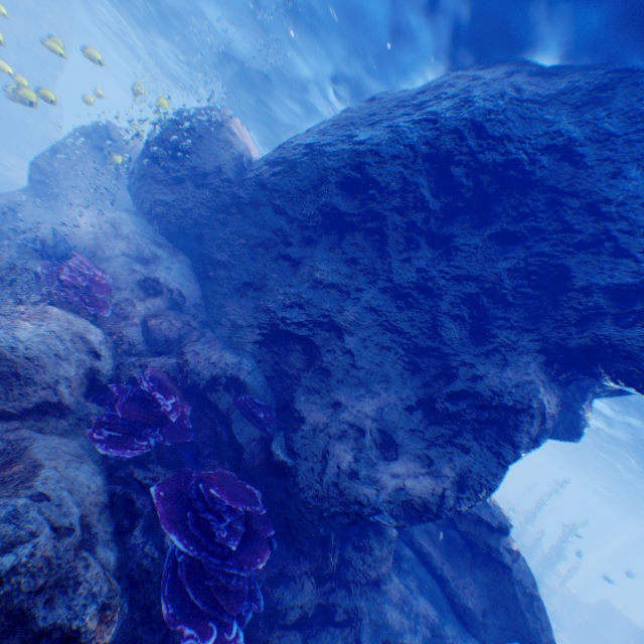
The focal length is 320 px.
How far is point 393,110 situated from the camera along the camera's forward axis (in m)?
6.86

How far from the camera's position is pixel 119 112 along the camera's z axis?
78500 mm

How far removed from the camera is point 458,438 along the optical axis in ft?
18.4

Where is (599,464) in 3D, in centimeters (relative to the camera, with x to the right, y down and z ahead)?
(2692, 1383, 3127)

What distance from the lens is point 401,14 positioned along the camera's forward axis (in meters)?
7.79

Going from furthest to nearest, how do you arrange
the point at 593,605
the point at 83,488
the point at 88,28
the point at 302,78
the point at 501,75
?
the point at 88,28 > the point at 593,605 > the point at 302,78 > the point at 501,75 > the point at 83,488

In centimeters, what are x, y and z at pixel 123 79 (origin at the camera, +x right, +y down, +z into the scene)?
(-2478, -3018, 4016)

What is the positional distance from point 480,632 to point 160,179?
39.7 feet

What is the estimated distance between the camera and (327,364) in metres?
6.46

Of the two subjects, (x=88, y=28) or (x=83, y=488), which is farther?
(x=88, y=28)

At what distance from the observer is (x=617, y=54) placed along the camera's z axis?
18.5 feet

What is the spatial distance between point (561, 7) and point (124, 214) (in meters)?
9.80

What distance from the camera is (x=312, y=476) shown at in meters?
5.27

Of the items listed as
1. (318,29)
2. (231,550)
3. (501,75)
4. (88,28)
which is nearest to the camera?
(231,550)

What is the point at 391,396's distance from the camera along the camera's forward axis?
6219 mm

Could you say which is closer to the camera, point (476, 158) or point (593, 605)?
point (476, 158)

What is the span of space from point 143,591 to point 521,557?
21.7 ft

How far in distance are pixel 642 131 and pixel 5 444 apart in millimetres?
10329

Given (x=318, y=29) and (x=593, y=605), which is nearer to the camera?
(x=318, y=29)

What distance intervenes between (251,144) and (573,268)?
349 inches

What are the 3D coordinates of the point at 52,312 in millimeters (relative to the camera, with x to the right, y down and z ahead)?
(-3935, -140, 4707)

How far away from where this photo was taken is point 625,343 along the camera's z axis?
4906 mm

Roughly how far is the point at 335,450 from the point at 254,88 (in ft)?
60.7
